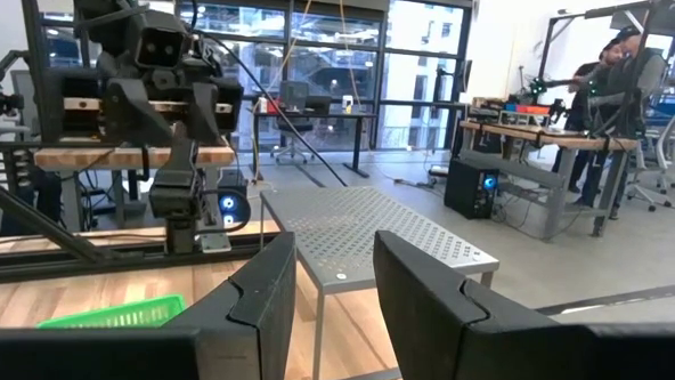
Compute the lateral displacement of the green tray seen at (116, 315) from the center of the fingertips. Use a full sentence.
Measured sideways from the fingers, the position of the green tray seen at (116, 315) is 23.5 cm to the left.

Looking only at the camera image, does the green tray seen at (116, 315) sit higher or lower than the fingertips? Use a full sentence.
The green tray seen at (116, 315) is lower in the camera image.

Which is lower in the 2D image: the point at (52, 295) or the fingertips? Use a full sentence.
The point at (52, 295) is lower in the 2D image.

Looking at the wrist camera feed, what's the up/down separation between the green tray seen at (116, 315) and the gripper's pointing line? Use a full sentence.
The up/down move of the end effector in its own frame that lines it up with the green tray seen at (116, 315) is 23.5 cm down.

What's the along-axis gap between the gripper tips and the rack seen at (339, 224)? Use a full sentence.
The approach-axis offset between the TCP and the rack seen at (339, 224) is 36.6 cm.

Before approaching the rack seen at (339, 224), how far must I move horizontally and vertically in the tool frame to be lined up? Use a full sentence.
To line the gripper up with the rack seen at (339, 224) in its own frame, it should move 3.2 cm to the right and 16.8 cm down.

